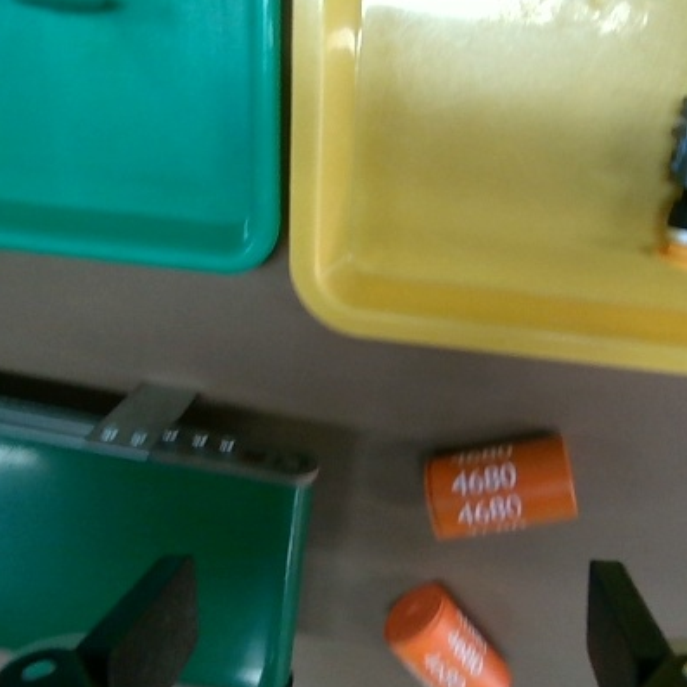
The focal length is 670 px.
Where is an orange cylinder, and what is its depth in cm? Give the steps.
Location: (431, 637)
Edges: (418, 680), (478, 632)
Size in pixels = sqrt((478 - 418)^2 + (680 - 632)^2) = 77 px
Actual size ≈ 4.6 cm
Distance = focal length * actual size / size in pixels = 670 * 4.6 / 77 = 40.0 cm
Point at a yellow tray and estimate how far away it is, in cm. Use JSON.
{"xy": [497, 66], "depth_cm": 31.5}
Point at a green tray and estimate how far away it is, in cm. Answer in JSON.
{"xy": [113, 135], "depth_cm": 33.9}
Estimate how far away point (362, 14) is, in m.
0.309
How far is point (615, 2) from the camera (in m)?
0.302
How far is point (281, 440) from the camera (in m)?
0.402
